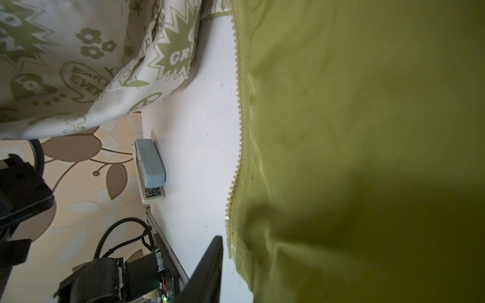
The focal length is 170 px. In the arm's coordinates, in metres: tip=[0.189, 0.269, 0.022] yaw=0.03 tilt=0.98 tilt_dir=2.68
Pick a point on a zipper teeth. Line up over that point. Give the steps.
Zipper teeth: at (235, 20)
Going straight down, the gripper lands at: (265, 234)
Gap right in the picture ≈ -0.025 m
Gap up in the picture ≈ 0.127 m
Picture right, in the arm's axes = (cos(yaw), sin(yaw)) = (cos(0.03), sin(0.03)) = (1.000, 0.030)
Picture up, in the arm's axes = (-sin(yaw), cos(yaw)) = (-0.030, 1.000)
Move = gap right * picture right + gap up * picture up = -0.025 * (1.000, 0.030) + 0.127 * (-0.030, 1.000) = (-0.029, 0.126) m
New position = tip + move = (0.189, 0.269) + (-0.029, 0.126) = (0.160, 0.395) m
Length of the move = sqrt((-0.029)^2 + 0.126^2) = 0.129 m
Lined up before moving (within 0.02 m)? 0.129 >= 0.02, so no
